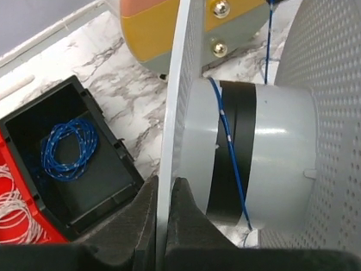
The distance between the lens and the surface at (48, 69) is 55.9 centimetres.
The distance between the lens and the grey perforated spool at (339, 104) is 13.1 centimetres.
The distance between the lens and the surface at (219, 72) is 52.4 centimetres.
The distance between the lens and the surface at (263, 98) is 16.3 centimetres.
